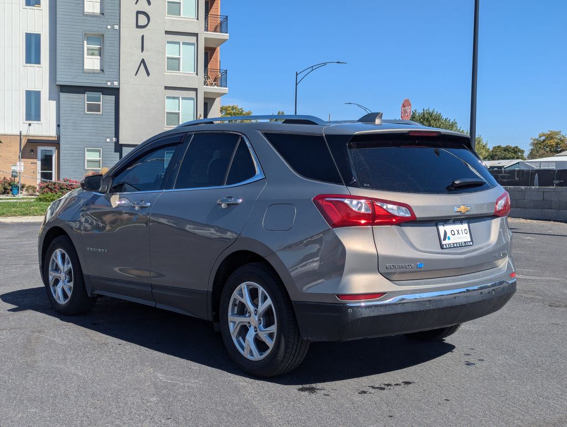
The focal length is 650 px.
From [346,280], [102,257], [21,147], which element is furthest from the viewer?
[21,147]

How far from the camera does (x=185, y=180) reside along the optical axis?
5.34 metres

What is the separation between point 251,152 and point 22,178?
36340 millimetres

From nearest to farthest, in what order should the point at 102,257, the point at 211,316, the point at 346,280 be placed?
the point at 346,280, the point at 211,316, the point at 102,257

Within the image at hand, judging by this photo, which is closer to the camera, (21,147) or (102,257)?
(102,257)

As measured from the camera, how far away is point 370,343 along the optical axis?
568cm

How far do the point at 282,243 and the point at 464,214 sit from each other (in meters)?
1.28

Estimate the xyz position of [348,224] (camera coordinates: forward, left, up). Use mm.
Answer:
(4070, -408, -69)

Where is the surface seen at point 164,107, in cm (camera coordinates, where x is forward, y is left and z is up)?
(3850, 704, 627)

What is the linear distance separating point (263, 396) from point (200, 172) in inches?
75.5

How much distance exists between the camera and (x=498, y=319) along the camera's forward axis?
6.57m

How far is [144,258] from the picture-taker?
5480mm

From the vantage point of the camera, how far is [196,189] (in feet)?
16.9

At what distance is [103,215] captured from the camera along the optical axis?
5984mm

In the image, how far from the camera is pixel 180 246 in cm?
511

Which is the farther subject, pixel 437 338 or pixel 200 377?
pixel 437 338

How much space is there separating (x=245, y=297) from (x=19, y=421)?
5.35 ft

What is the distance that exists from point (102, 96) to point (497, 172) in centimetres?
2263

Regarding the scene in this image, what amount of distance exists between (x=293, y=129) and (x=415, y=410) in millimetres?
2084

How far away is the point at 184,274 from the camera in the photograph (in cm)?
510

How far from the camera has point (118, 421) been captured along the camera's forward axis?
3.76 metres

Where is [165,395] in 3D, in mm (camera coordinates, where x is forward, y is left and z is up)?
(4211, 763, -1178)
